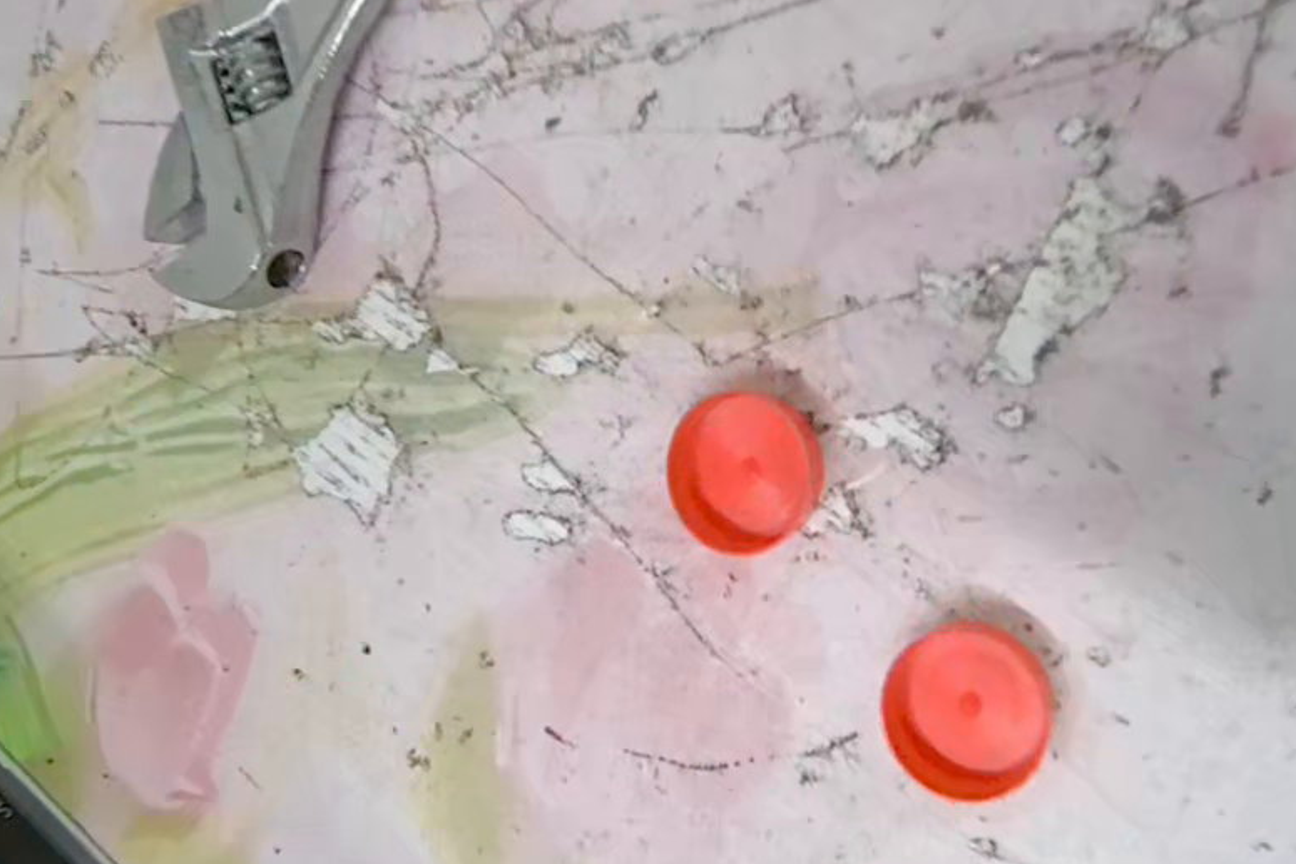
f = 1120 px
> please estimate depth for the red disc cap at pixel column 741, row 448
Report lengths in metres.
The camera is 0.194 m from the red disc cap at pixel column 741, row 448.
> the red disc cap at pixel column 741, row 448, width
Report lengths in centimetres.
The red disc cap at pixel column 741, row 448: about 2.8 cm.
